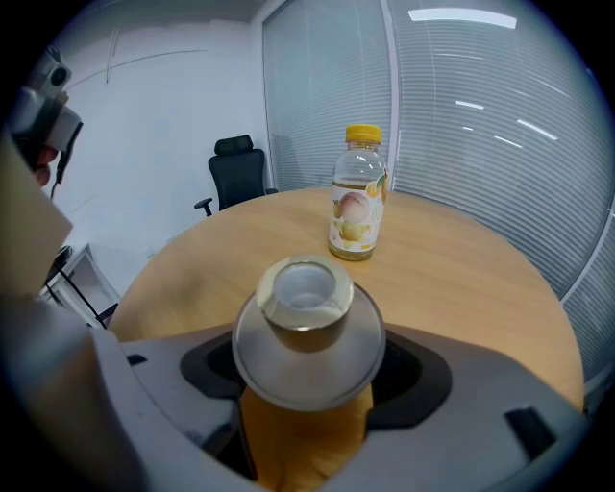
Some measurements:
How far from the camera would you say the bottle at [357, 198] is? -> Close to 15.0 centimetres.
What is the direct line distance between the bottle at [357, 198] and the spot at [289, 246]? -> I get 13.9 centimetres.
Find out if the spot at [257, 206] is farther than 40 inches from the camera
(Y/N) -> N
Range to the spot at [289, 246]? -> Depth: 24.5 centimetres.
